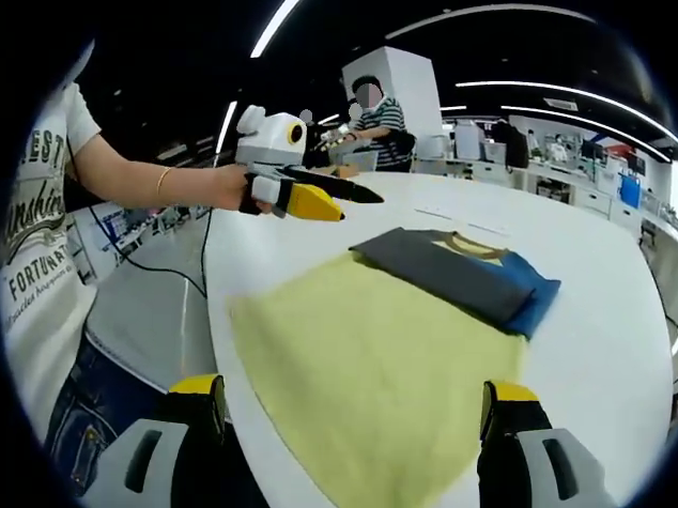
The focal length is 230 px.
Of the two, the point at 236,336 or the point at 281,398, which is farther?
the point at 236,336

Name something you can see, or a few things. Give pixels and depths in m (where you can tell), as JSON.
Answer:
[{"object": "white table", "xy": [598, 352]}, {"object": "garment", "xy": [372, 340], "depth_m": 0.228}]

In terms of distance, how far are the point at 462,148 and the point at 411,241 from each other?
236.4 centimetres

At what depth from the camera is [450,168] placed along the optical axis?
8.278ft

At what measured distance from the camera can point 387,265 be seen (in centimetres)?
35.2

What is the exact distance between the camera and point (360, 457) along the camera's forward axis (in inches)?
4.73

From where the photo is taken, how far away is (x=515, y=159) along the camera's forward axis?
5.169 ft

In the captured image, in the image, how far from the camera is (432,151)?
2476 millimetres

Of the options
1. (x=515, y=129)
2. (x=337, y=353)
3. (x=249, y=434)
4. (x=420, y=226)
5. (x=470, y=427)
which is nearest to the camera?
(x=470, y=427)

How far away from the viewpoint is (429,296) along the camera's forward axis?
269 mm

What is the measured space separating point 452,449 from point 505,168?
95.14 inches

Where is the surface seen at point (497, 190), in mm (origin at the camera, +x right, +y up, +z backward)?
(636, 274, -730)

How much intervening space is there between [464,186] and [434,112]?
2873mm

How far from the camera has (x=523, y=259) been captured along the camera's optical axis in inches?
11.84

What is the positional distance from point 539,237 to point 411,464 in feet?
1.670

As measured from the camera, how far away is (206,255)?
2.063 feet

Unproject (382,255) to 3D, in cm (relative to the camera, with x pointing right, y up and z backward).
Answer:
(7.5, -0.2, -38.6)
